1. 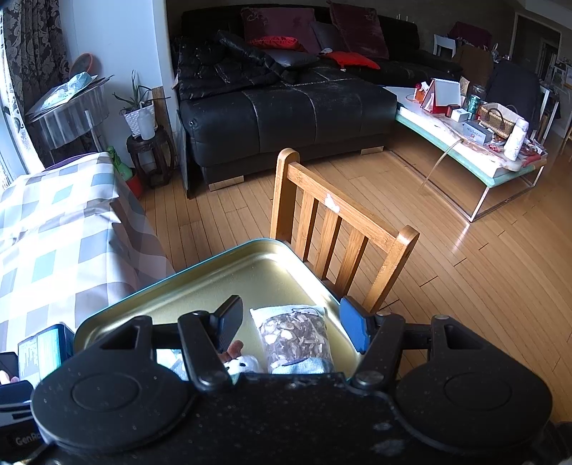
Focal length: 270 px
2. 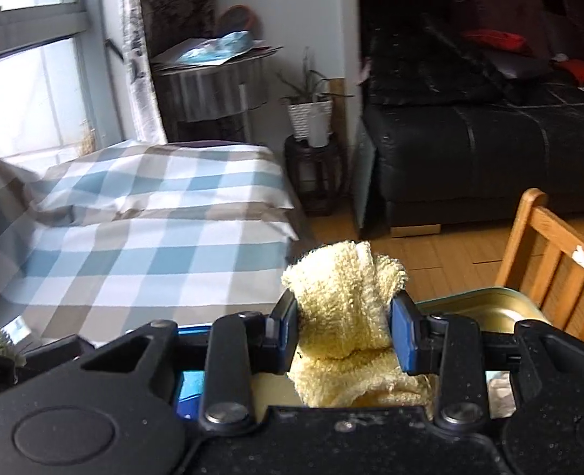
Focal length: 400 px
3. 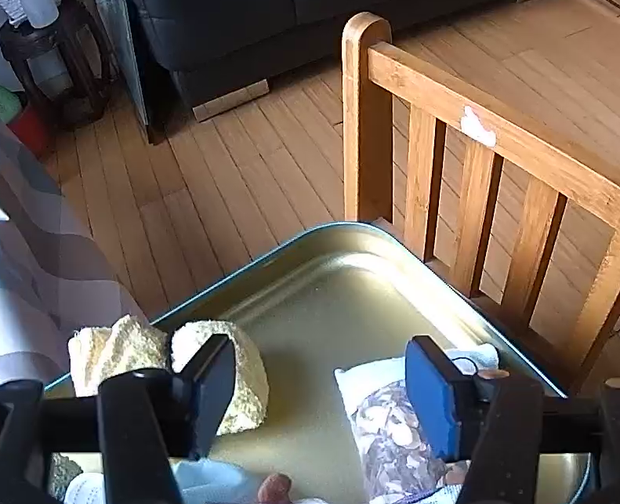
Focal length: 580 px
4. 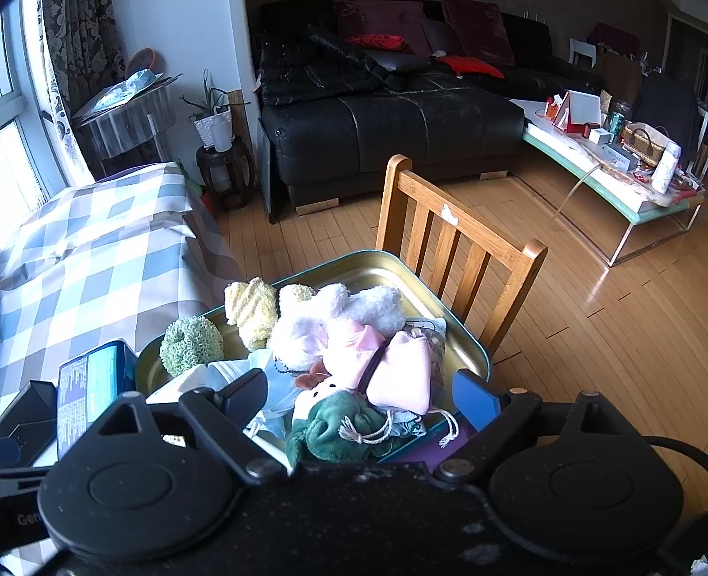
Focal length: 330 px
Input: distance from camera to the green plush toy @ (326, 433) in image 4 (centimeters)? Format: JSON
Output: {"value_cm": 19.6}
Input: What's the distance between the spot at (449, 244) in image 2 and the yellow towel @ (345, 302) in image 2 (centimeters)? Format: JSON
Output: {"value_cm": 111.4}
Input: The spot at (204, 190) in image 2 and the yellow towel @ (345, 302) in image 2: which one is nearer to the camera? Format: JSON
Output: {"value": "yellow towel @ (345, 302) in image 2"}
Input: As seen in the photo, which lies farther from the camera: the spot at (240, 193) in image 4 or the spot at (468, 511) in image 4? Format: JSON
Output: {"value": "spot at (240, 193) in image 4"}
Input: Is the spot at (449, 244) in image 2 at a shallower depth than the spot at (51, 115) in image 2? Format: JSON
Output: {"value": true}
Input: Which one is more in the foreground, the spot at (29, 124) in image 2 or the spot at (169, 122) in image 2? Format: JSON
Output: {"value": "spot at (169, 122) in image 2"}
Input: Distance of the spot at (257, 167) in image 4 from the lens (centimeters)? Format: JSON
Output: {"value_cm": 121.2}
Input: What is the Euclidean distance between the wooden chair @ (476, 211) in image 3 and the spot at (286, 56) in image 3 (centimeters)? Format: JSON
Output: {"value_cm": 79.3}
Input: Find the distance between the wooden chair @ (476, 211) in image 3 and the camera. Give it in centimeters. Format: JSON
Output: {"value_cm": 36.0}
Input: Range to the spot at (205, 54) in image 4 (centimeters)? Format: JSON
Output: {"value_cm": 84.7}
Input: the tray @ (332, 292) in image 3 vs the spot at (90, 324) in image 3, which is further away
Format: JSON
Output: {"value": "spot at (90, 324) in image 3"}
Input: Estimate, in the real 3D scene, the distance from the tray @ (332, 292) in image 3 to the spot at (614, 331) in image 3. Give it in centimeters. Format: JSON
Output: {"value_cm": 52.4}
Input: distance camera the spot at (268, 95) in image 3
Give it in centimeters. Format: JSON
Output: {"value_cm": 111.9}
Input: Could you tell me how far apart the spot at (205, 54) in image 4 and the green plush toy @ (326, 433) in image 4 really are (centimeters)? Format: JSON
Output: {"value_cm": 125.7}
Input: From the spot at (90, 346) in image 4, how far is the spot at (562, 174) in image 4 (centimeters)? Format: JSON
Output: {"value_cm": 183.4}
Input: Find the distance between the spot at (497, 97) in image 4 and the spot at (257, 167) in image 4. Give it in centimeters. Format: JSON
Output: {"value_cm": 101.5}
